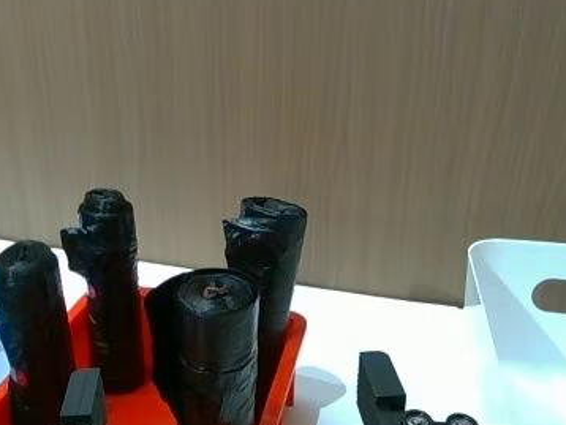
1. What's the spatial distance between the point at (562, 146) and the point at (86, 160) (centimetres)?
45.4 centimetres.
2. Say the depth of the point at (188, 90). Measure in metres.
0.594 metres.
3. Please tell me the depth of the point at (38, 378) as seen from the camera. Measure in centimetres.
35.5 centimetres.
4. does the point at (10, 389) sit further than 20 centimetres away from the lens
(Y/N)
Y.
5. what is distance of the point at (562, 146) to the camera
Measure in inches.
21.3 inches.
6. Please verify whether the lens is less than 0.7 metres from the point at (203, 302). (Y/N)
Y.
